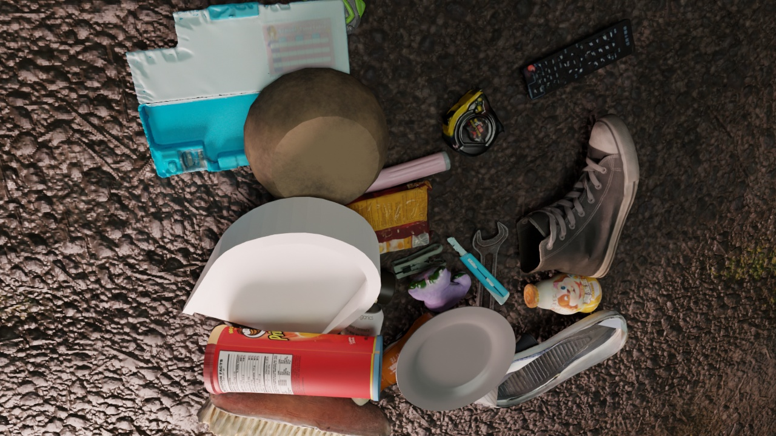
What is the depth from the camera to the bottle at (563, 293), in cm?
82.4
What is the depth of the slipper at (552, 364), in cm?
85.6
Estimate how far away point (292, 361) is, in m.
0.665
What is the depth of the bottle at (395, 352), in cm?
80.0
